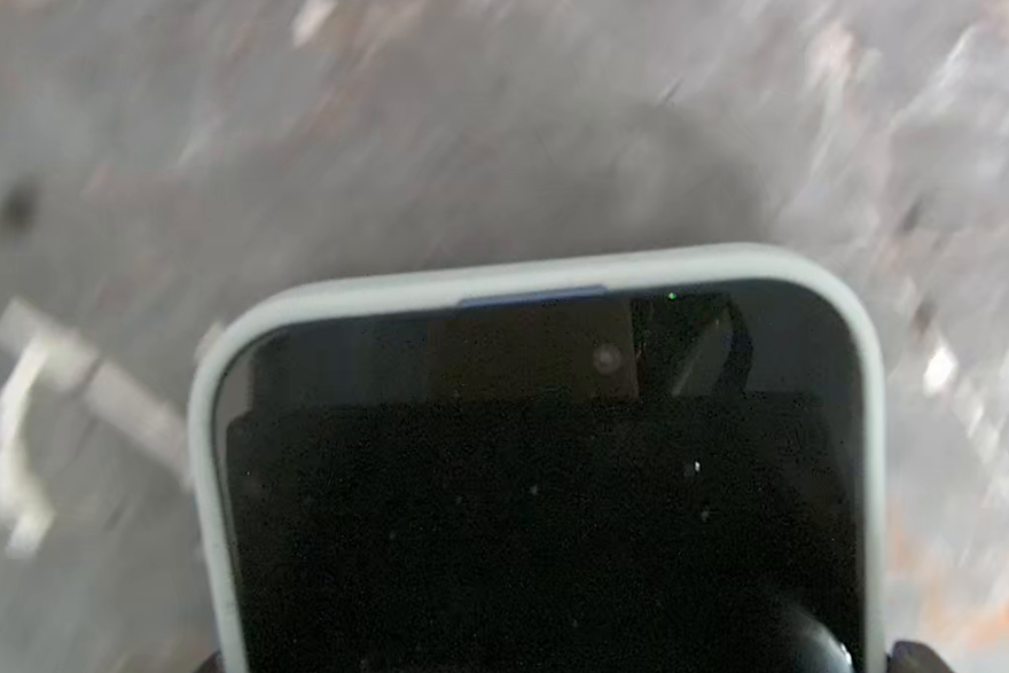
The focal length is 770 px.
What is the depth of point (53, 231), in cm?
8.5
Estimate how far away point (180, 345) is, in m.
0.089
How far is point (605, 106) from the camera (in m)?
0.094
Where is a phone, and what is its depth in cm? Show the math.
Location: (539, 480)
Opposite edges: (217, 620), (878, 616)
Size in pixels = sqrt((878 - 217)^2 + (620 - 616)^2) = 661 px
Actual size: about 7.3 cm
Distance = focal length * actual size / size in pixels = 770 * 7.3 / 661 = 8.5 cm
